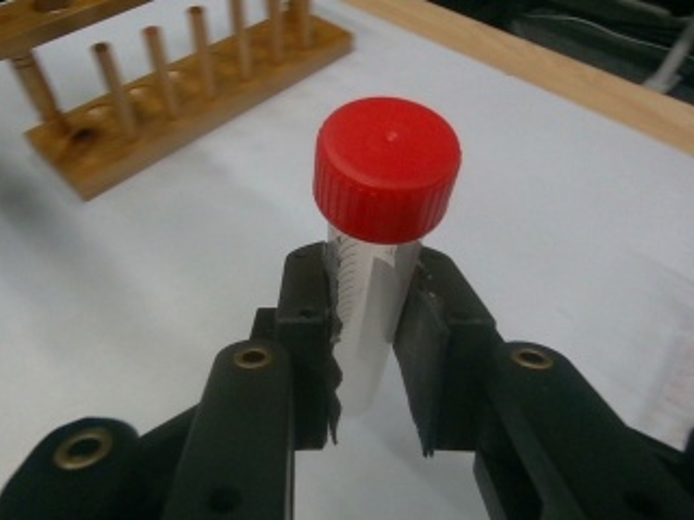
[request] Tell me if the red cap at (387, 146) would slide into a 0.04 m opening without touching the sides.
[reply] yes
